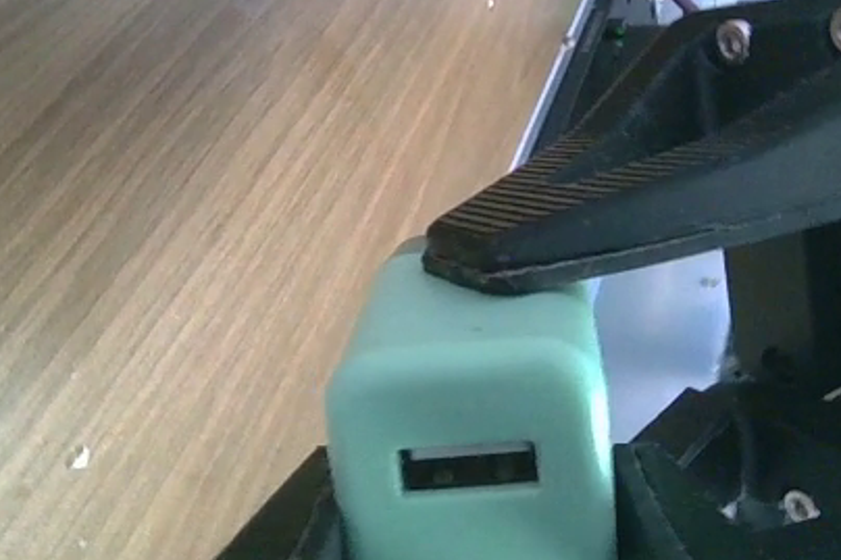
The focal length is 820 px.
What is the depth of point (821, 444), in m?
0.128
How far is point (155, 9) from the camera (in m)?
0.166
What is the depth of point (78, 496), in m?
0.156
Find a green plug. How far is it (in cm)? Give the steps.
Pixel: (473, 427)
Edge pixels: (333, 478), (612, 461)
Apparent size = √((612 - 333)² + (478 - 461)²) = 280 px
True size ≈ 2.5 cm
Distance = focal length × true size / apparent size = 820 × 2.5 / 280 = 7.3 cm
